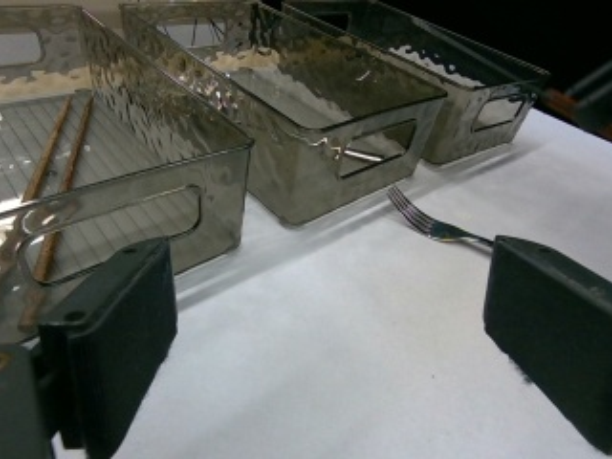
Which is further off, point (12, 236) or point (375, 230)?
point (375, 230)
Need the farther of point (557, 136) and point (199, 131) from the camera.
point (557, 136)
Give the depth of point (276, 60) relative to the camera. Report lengths in centimeters. Roughly is fine.
48
How far is point (551, 245) beyond point (203, 106) as seen from the camera, in centimeters? Roughly is fine.
8
How far do you reckon point (199, 131) is from point (276, 60), in centimeters? Roughly is fine.
26
